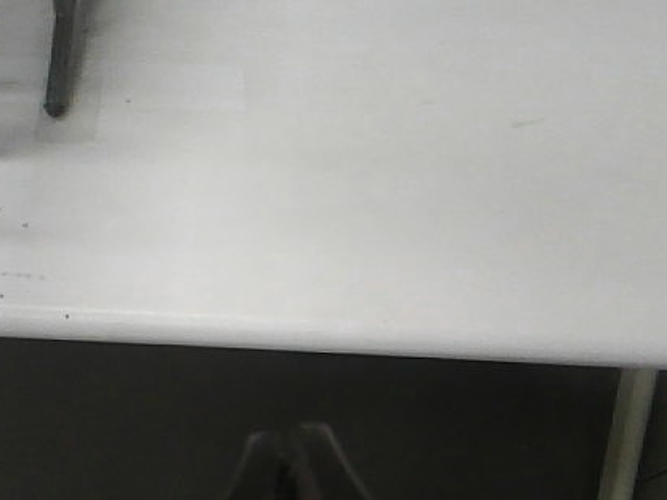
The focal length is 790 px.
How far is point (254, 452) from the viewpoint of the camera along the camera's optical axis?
0.338 feet

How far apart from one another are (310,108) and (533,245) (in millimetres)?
134

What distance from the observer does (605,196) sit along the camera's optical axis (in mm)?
411

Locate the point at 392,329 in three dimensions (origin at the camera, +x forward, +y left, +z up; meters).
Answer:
(0.369, -0.027, -0.037)

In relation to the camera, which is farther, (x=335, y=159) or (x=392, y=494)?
(x=392, y=494)

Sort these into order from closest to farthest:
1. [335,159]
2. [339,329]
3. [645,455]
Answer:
1. [339,329]
2. [335,159]
3. [645,455]

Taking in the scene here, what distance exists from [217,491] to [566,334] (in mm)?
769

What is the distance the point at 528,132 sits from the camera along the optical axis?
425mm

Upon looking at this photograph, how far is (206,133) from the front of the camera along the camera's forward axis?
40.8 cm

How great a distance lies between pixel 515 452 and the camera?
3.576 feet

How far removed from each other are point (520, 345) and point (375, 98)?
15.1 cm

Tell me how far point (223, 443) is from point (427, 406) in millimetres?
288

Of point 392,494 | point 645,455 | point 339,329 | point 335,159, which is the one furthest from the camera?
point 392,494

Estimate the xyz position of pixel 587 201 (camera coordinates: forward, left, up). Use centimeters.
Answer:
(40.8, -12.7, 2.4)

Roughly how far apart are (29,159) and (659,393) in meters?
0.76

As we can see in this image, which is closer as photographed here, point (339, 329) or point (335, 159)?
point (339, 329)

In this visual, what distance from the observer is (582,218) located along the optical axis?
404mm

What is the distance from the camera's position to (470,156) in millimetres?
415

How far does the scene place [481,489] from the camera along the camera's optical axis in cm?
106.5

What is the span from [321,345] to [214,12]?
0.20 m

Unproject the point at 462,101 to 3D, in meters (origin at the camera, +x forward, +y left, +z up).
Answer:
(0.431, -0.068, 0.079)

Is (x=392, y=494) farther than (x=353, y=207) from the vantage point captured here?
Yes

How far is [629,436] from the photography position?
918 mm
